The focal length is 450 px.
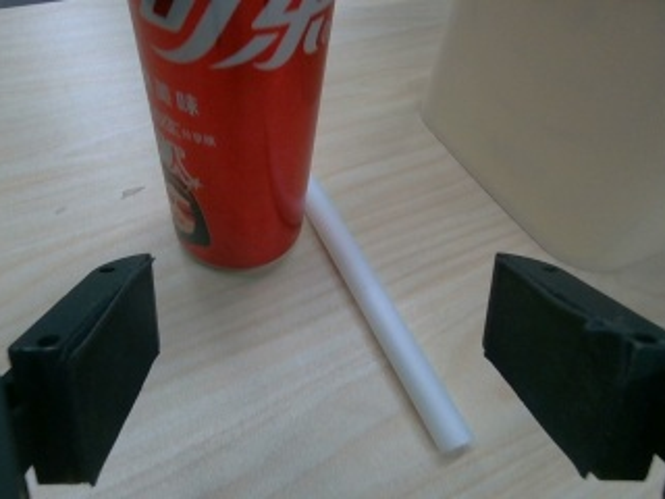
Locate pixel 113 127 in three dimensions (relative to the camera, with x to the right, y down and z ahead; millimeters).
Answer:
(-117, -65, 231)

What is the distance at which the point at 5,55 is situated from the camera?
25.7cm

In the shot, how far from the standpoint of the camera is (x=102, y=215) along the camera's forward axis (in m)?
0.196

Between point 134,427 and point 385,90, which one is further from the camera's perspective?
point 385,90

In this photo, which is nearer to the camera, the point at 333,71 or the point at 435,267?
the point at 435,267

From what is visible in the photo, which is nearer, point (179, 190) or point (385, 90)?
point (179, 190)

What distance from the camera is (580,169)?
192 millimetres

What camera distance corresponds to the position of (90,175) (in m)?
0.209

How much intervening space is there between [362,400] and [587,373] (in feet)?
0.332

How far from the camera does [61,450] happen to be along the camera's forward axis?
0.204ft

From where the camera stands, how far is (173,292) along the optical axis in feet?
0.585

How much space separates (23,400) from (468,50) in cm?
22.7

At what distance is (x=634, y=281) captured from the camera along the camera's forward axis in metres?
0.218

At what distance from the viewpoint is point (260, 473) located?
0.474 feet

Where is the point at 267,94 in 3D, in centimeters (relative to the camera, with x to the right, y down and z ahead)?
(-1.8, -4.2, 12.2)

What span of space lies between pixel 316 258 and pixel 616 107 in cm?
12.5

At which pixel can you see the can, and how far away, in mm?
(233, 125), 126 mm

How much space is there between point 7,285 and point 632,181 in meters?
0.246
